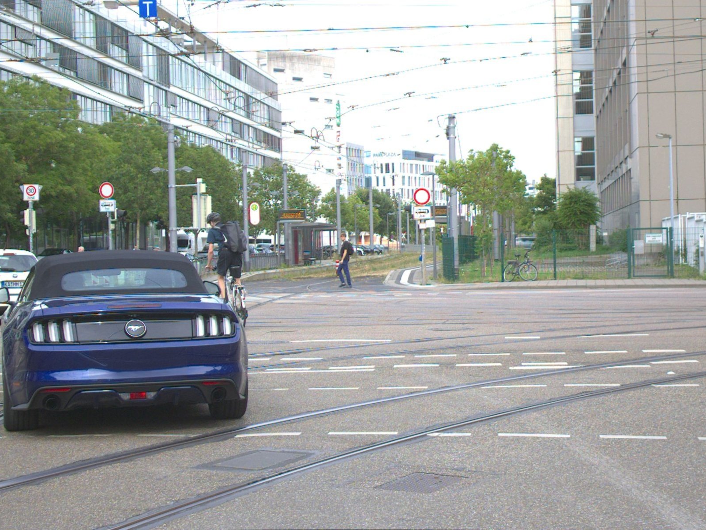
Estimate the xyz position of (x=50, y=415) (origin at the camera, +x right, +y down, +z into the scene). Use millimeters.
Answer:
(-2273, 1126, 11367)

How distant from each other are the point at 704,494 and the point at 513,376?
6.54 meters

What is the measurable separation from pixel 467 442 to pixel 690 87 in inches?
2247

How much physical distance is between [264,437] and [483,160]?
45565mm

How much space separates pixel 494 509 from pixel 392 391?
19.0ft

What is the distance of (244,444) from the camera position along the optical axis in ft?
34.5

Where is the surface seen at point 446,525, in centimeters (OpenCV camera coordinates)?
(48, 132, 776)

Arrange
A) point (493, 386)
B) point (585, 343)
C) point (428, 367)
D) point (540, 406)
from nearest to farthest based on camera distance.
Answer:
1. point (540, 406)
2. point (493, 386)
3. point (428, 367)
4. point (585, 343)

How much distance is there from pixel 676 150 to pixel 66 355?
57293 mm

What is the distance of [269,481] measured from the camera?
29.7 feet

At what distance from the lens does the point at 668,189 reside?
6552 centimetres

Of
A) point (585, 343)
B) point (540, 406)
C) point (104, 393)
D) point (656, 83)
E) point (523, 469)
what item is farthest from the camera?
point (656, 83)

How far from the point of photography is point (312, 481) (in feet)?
29.4

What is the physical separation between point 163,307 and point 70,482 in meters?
2.06

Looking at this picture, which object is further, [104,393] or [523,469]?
[104,393]

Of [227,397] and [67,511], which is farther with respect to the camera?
[227,397]

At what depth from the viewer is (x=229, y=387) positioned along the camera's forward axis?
11.0 metres

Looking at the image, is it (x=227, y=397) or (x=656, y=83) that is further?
(x=656, y=83)

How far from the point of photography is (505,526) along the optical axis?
775 cm

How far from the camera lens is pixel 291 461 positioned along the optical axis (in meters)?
9.77

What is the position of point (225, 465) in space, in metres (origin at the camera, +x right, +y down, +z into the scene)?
(-0.81, 1.26, 9.57)

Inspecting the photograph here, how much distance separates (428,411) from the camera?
12180mm

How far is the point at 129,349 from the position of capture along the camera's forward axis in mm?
10696
